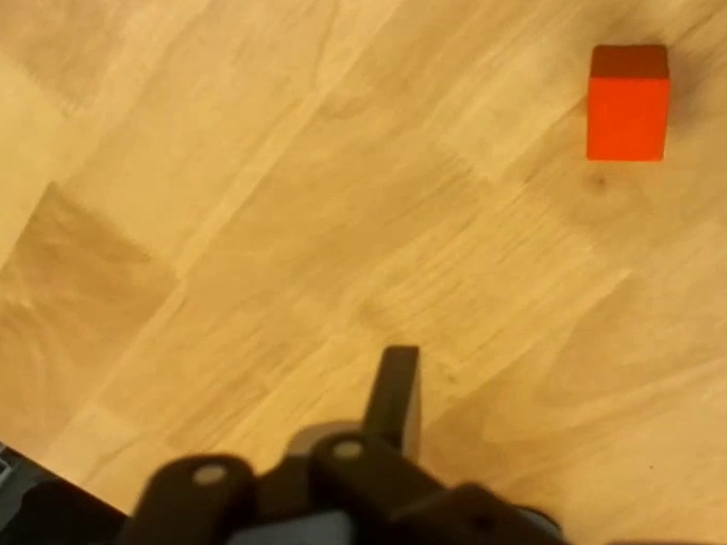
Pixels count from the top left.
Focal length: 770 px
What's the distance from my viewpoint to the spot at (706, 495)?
Its depth is about 0.410 meters.
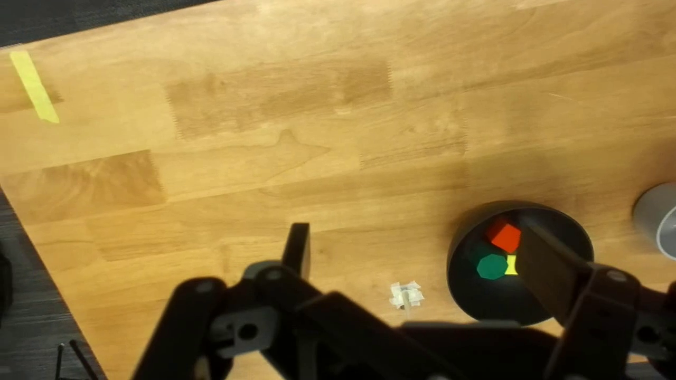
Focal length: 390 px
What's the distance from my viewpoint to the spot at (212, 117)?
Its depth is about 0.484 meters.
